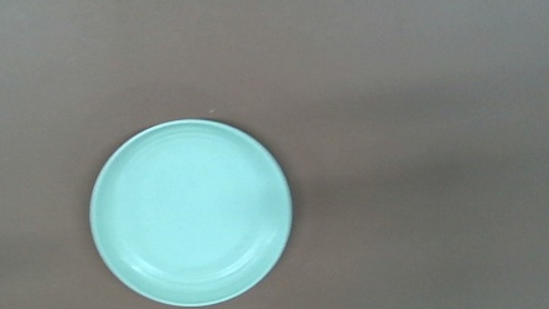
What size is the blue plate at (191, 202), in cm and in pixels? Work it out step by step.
True size ~ 19.8 cm
Opposite edges: (91, 212), (291, 212)
Size in the image = 291 - 91 = 200 px
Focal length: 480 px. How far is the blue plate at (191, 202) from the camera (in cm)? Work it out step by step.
Distance from the camera = focal length * true size / size in the image = 480 * 19.8 / 200 = 47.5 cm
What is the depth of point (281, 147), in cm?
48.1
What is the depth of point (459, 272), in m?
0.522
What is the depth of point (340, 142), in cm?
48.0
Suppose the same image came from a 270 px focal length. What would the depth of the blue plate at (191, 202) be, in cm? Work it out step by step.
Distance from the camera = focal length * true size / size in the image = 270 * 19.8 / 200 = 26.7 cm
